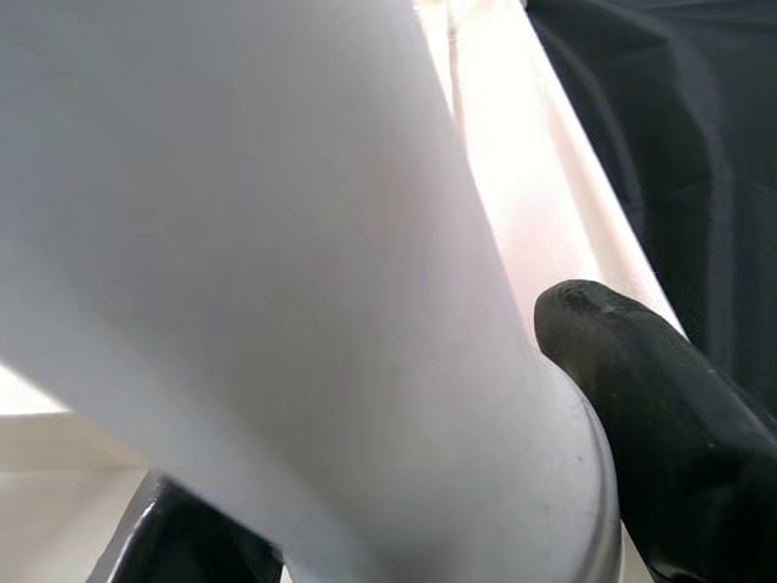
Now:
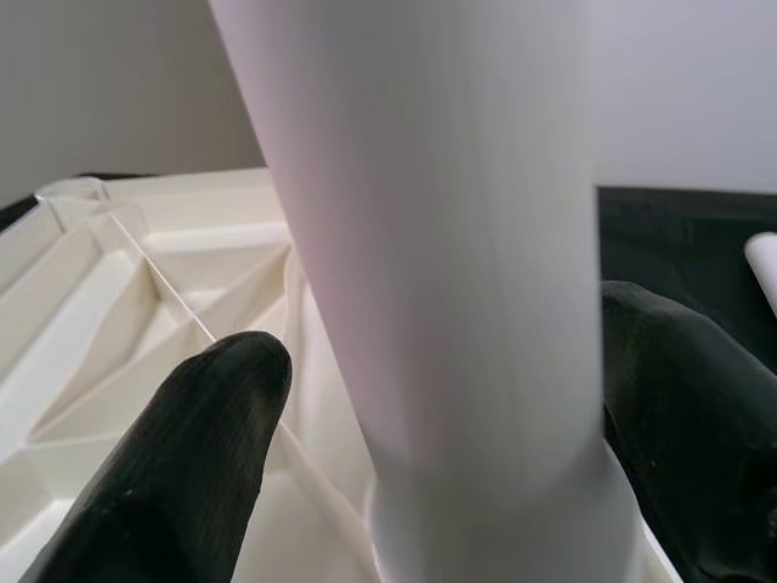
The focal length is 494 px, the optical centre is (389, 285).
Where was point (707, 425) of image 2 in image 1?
on the gripper
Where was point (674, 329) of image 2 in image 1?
on the gripper
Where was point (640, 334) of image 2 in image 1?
on the gripper
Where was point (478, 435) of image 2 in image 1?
out of view
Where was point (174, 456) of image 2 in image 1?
on the gripper
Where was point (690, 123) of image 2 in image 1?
out of view
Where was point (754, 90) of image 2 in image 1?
out of view
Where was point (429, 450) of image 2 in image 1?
out of view
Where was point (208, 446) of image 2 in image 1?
on the gripper
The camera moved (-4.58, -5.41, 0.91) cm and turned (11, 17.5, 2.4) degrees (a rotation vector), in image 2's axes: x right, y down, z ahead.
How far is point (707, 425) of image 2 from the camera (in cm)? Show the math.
Match in image 1: it moves with the camera, so can't triangulate
Depth ≈ 6.3 cm
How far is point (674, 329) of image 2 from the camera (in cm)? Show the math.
Match in image 1: it moves with the camera, so can't triangulate
Depth ≈ 6.8 cm
